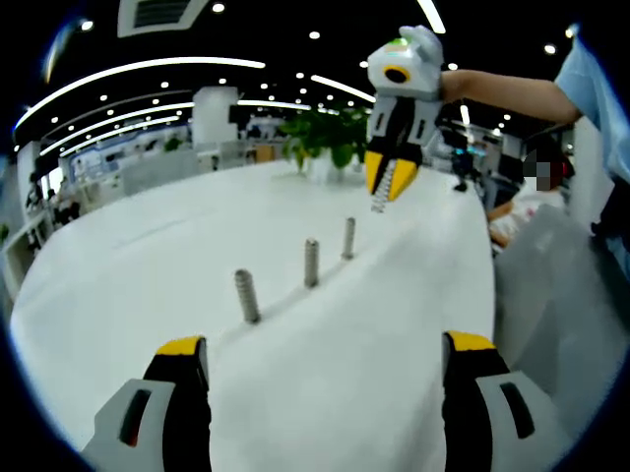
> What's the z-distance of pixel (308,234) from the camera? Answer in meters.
0.356 meters
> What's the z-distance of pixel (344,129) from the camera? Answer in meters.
0.582 meters
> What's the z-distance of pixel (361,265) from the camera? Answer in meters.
0.279 meters
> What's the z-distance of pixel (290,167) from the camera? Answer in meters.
1.008 meters
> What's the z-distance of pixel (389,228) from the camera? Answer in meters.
0.392 meters
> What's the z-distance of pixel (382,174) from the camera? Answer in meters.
0.220 meters
